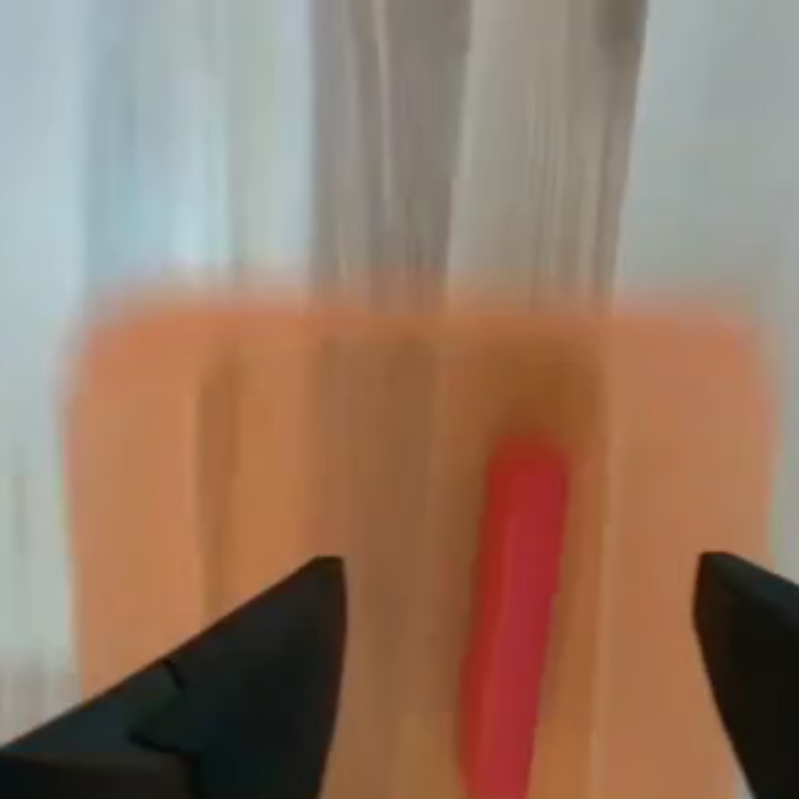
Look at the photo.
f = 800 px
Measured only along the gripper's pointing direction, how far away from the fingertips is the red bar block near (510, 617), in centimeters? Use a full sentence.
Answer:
The forward distance from the fingertips along the tool axis to the red bar block near (510, 617) is 8.2 cm.
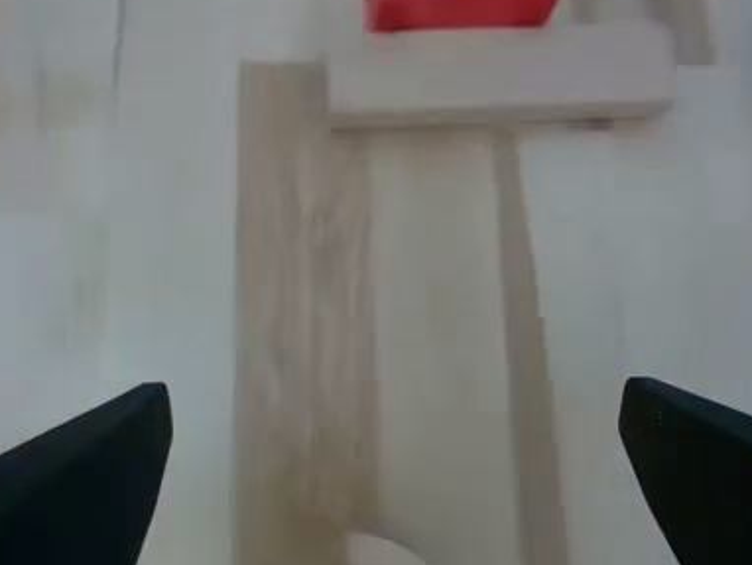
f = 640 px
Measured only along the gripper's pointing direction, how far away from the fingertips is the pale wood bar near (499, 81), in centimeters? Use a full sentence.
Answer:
The forward distance from the fingertips along the tool axis to the pale wood bar near (499, 81) is 13.7 cm.
